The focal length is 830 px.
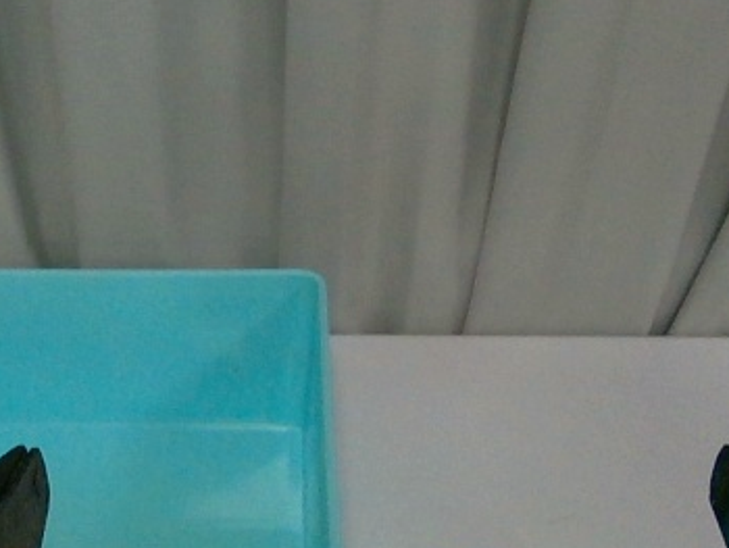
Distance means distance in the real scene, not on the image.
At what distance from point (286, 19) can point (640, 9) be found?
0.186 meters

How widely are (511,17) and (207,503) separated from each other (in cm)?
30.9

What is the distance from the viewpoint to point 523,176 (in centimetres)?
50.6

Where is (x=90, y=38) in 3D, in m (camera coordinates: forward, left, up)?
(0.435, 0.147, 0.126)

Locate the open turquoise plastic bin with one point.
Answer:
(96, 284)

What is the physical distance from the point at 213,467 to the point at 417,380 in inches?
5.92

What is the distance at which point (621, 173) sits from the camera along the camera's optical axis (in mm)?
509

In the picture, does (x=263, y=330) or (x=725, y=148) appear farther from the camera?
(x=725, y=148)

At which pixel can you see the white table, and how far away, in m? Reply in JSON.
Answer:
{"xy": [627, 434], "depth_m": 0.514}

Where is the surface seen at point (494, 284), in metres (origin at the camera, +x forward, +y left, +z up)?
(0.563, -0.086, -0.007)

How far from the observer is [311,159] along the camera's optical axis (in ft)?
1.612

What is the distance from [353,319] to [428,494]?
0.153m

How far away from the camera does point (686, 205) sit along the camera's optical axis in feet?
1.730

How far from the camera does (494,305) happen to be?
57.4 cm

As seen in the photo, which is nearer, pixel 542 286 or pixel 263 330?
pixel 263 330

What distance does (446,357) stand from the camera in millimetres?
567

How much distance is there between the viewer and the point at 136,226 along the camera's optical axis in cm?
50.3

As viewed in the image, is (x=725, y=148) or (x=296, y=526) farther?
(x=725, y=148)

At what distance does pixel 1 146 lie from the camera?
0.466 m
